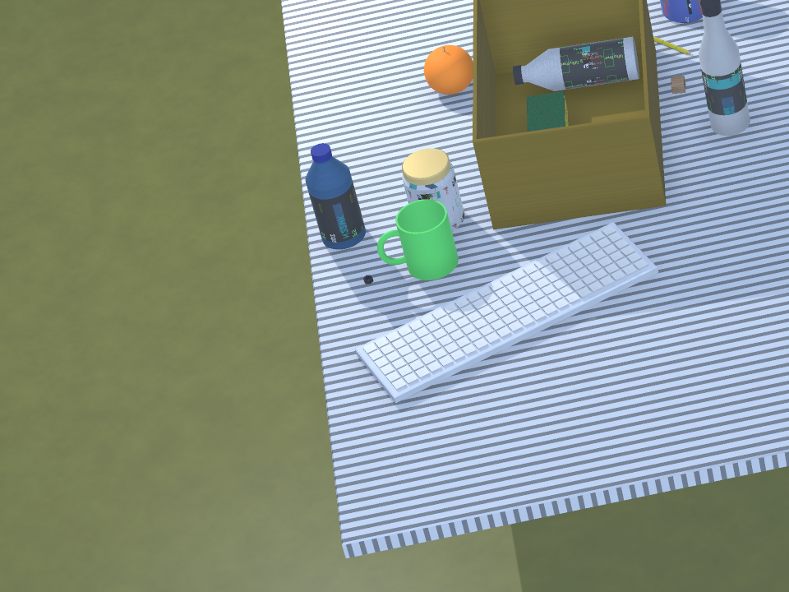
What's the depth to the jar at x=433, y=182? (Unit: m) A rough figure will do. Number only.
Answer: 4.7
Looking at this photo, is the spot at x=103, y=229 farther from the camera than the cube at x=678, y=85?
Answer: yep
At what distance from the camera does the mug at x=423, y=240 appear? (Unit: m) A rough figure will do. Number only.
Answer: 4.6
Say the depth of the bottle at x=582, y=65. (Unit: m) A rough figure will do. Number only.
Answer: 4.9
